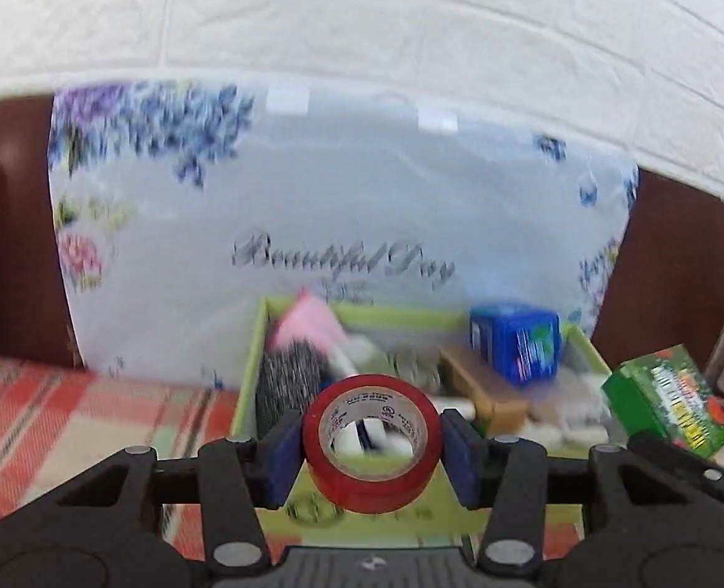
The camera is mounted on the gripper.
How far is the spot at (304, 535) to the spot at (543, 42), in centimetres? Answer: 39.3 centimetres
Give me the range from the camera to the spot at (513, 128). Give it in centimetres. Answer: 31.7 centimetres
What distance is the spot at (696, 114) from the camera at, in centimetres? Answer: 32.8 centimetres
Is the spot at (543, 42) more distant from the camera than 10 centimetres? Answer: Yes
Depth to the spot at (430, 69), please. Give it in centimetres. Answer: 31.0 centimetres
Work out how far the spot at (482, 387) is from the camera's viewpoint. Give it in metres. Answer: 0.302 metres
